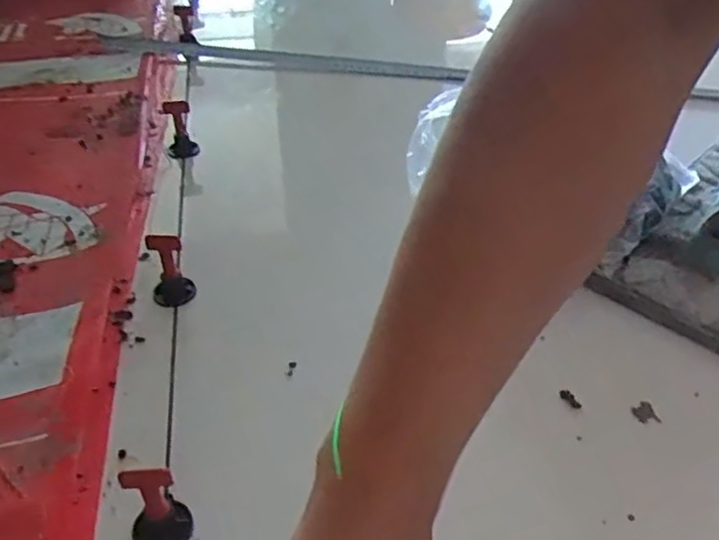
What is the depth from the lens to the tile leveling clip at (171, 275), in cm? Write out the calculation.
Edge pixels: (165, 235), (176, 307)
Real size across the line of sight ≈ 5.3 cm
Apparent size = √((176 − 165)² + (307 − 235)²) = 73 px
Focal length ≈ 670 px
Distance from the camera = focal length × real size ÷ apparent size = 670 × 5.3 ÷ 73 = 48.6 cm
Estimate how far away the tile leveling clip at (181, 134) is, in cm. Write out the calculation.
Edge pixels: (175, 100), (184, 159)
Real size across the line of sight ≈ 5.8 cm
Apparent size = √((184 − 175)² + (159 − 100)²) = 60 px
Distance from the camera = focal length × real size ÷ apparent size = 670 × 5.8 ÷ 60 = 64.8 cm
